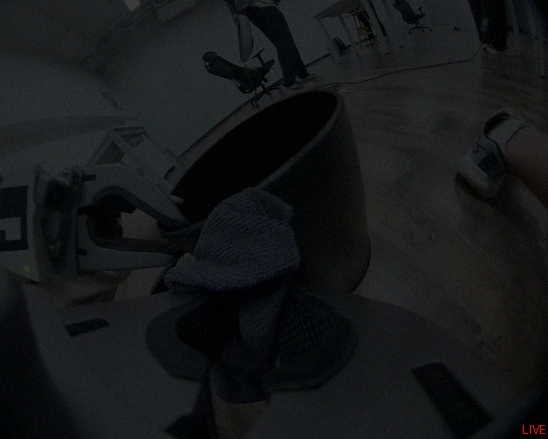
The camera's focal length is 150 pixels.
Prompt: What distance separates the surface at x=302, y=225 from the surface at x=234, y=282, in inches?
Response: 2.0 inches

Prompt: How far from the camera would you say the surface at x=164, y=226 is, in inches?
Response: 4.6 inches

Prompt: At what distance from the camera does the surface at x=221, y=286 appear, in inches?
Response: 2.7 inches

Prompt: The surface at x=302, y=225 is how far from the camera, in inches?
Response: 3.7 inches

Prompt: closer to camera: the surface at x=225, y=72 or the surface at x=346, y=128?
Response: The surface at x=346, y=128

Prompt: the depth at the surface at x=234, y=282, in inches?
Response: 2.7 inches

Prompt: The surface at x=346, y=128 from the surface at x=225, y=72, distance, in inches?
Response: 90.3 inches

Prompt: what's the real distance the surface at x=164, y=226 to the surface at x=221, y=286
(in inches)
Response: 3.6 inches

